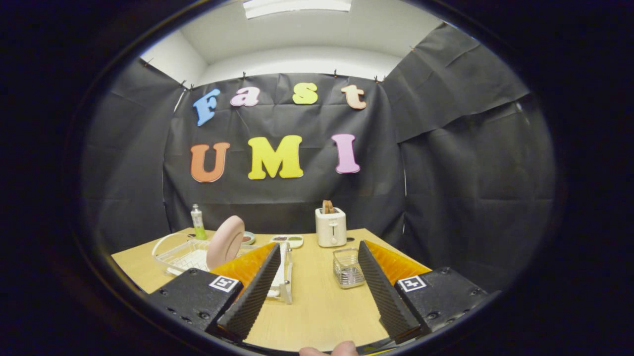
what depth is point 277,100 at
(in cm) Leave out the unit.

97.8

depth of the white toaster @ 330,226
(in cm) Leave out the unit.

62.7

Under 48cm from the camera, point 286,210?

no

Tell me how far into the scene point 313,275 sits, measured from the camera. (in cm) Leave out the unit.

38.5

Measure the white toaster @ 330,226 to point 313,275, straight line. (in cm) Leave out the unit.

26.8

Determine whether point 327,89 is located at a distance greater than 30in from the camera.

yes

